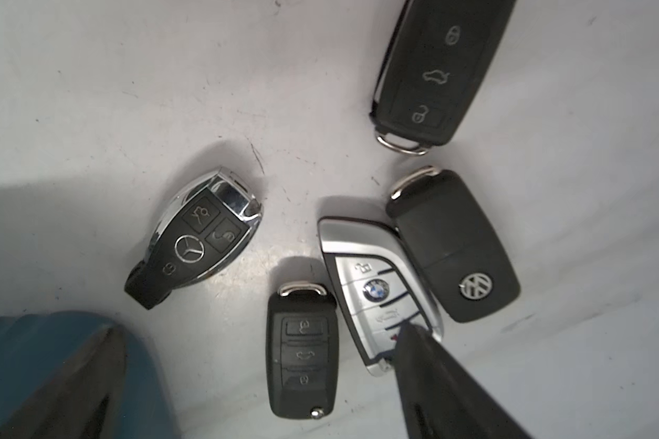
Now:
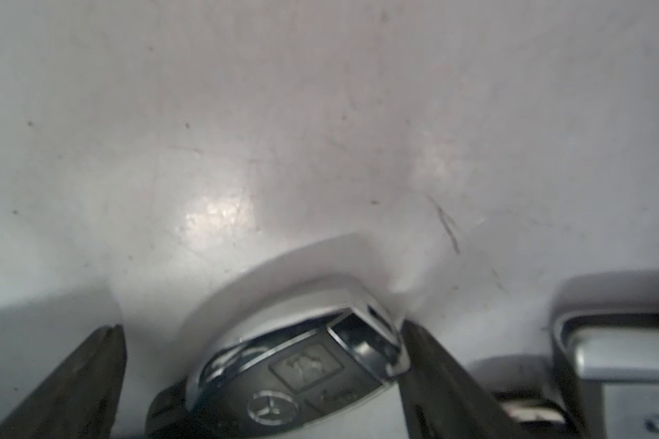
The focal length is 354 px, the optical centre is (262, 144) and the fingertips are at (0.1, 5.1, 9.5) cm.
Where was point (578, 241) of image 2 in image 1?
[322, 173]
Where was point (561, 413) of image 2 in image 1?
[325, 288]
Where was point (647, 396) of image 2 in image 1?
[358, 267]
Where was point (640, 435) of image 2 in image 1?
[362, 299]
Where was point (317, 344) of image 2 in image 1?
[205, 198]
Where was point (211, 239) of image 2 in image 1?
[137, 150]
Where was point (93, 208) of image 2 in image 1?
[78, 122]
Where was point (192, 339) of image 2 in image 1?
[135, 231]
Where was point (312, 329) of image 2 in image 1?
[202, 188]
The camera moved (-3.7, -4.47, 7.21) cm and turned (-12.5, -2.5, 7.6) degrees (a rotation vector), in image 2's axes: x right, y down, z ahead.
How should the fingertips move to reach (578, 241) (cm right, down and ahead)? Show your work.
Match in image 1: (322, 173)
Lens distortion: small
Without the rotation = (322, 173) rotated by (12.5, 2.5, -7.6) degrees = (337, 86)
Parallax in x = 337 − 578 = -241 px
Pixels from centre = 337 − 262 = 75 px
Depth = (focal length × move right − pixels from centre × move ahead) / parallax = (354 × (-3.7) − 75 × 7.21) / (-241) = (-1309.8 − 540.75) / (-241) = -1850.55 / (-241) = 7.7 cm
Right of the camera = (x − centre x) × depth / focal length = (578 − 262) × 7.7 / 354 = 6.9 cm
Down from the camera = (y − centre y) × depth / focal length = (241 − 144) × 7.7 / 354 = 2.1 cm
From the fingertips = (right, down, depth) − fingertips = (6.9, 2.1, 7.7) − (0.1, 5.1, 9.5) = (6.8, -3.0, -1.8) cm
Would the fingertips close on that exact spot? no
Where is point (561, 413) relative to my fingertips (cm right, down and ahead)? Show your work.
Match in image 1: (325, 288)
Lens distortion: small
Without the rotation = (325, 288) rotated by (12.5, 2.5, -7.6) degrees = (350, 195)
Parallax in y = 195 − 413 = -218 px
Pixels from centre = 195 − 144 = 51 px
Depth = (focal length × move down − pixels from centre × move ahead) / parallax = (354 × (-4.47) − 51 × 7.21) / (-218) = (-1582.38 − 367.71) / (-218) = -1950.09 / (-218) = 8.9 cm
Right of the camera ≈ 7.6 cm
Down from the camera ≈ 6.4 cm
From the fingertips = (right, down, depth) − fingertips = (7.6, 6.4, 8.9) − (0.1, 5.1, 9.5) = (7.5, 1.3, -0.6) cm
Would the fingertips close on that exact spot? no
